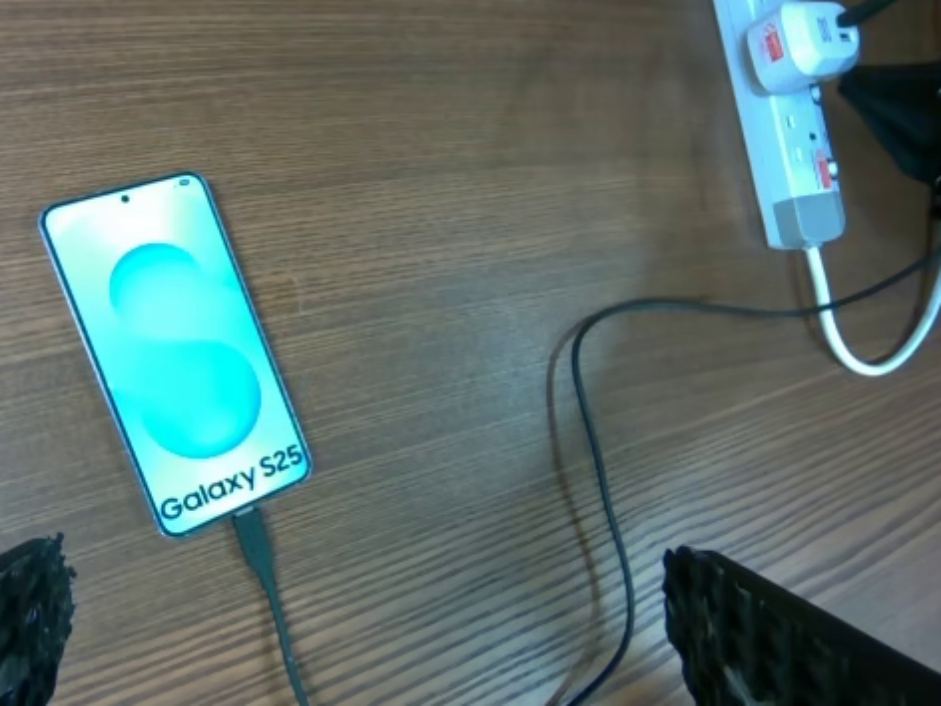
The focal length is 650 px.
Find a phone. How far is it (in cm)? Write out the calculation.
Position in the image: (134, 238)
Opposite edges: (117, 190), (239, 508)
Size in the image = sqrt((239 - 117)^2 + (508 - 190)^2) = 341 px
Physical size: about 14.4 cm
Distance from the camera = focal length * physical size / size in the image = 650 * 14.4 / 341 = 27.4 cm
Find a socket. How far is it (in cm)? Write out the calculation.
Position in the image: (782, 118)
Opposite edges: (740, 122), (817, 105)
Size in the image = sqrt((817 - 740)^2 + (122 - 105)^2) = 79 px
Physical size: about 5.2 cm
Distance from the camera = focal length * physical size / size in the image = 650 * 5.2 / 79 = 42.8 cm
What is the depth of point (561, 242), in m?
0.368
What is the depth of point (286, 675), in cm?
28.6
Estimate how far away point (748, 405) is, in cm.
41.7
